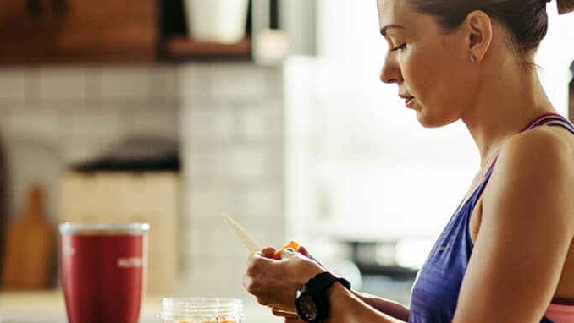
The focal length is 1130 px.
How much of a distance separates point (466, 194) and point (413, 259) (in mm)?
2275

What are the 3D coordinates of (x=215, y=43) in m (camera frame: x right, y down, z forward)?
(-0.24, -0.40, 3.82)

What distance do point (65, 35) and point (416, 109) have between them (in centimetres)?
261

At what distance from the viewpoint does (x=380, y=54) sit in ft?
13.4

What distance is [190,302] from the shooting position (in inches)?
69.4

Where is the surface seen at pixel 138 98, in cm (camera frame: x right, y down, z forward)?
(-56, -24, 425)

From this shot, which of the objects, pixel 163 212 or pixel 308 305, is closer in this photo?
pixel 308 305

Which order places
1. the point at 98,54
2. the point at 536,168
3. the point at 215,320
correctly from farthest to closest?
the point at 98,54
the point at 215,320
the point at 536,168

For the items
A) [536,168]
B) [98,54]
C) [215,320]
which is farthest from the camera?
[98,54]

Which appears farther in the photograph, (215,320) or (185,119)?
(185,119)

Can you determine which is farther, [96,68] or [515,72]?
[96,68]

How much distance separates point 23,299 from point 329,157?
1.20 meters

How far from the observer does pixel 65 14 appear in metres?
3.97

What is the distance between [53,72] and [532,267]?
3248mm

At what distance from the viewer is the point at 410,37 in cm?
152

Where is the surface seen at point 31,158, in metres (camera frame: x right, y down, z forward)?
(-0.98, -0.01, 4.37)

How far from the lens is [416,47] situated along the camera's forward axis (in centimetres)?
152

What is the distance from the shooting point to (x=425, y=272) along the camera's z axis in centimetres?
153

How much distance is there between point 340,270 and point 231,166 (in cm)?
53

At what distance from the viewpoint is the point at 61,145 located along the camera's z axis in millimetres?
4327

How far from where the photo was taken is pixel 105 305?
1.97m

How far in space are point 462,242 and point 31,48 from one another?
9.24ft

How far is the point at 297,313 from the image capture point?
153 centimetres
